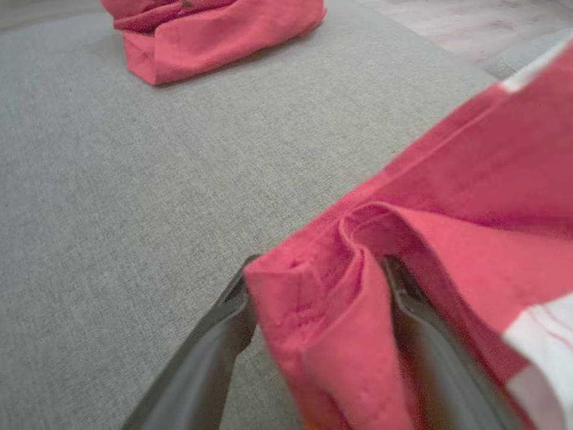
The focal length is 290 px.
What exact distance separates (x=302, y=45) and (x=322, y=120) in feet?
0.390

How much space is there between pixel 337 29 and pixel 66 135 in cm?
27.5

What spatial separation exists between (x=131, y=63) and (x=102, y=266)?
0.576ft

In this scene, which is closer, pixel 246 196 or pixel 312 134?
pixel 246 196

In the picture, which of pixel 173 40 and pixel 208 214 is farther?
pixel 173 40

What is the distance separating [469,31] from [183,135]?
1721 mm

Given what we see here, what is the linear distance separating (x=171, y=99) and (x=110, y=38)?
12.0cm

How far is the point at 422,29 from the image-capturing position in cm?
132.5

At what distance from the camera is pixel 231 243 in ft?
0.519

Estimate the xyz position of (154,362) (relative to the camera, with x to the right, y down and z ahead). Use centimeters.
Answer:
(-5.8, 6.5, 13.1)

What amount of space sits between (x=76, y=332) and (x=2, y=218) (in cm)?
9.4

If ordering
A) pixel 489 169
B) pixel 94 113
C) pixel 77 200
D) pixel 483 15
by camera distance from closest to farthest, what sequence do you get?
pixel 489 169 < pixel 77 200 < pixel 94 113 < pixel 483 15

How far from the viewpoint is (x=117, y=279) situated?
6.05 inches

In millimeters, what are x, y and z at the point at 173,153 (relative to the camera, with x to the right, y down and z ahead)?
(-70, -38, 197)

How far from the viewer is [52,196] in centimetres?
18.6

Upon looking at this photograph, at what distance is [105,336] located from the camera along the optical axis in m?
0.140

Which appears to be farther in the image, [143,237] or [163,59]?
[163,59]

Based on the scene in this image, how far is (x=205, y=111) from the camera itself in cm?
22.1

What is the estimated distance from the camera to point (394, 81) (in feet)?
0.860

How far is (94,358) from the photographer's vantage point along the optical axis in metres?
0.135

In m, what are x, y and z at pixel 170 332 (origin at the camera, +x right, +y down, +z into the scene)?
(-0.053, 0.054, 0.136)

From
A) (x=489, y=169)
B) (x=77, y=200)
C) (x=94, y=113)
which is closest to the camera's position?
(x=489, y=169)

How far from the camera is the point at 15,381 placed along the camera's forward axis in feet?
0.443
